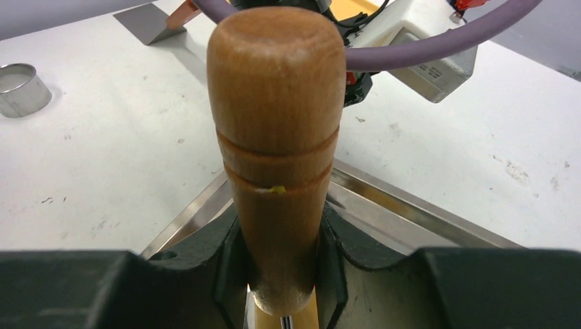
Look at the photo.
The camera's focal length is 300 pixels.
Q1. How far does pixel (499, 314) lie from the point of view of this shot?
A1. 1.2in.

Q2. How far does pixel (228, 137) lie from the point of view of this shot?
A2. 2.6in.

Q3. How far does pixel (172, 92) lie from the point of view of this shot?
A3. 14.6in.

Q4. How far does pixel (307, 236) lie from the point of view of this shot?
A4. 3.6in.

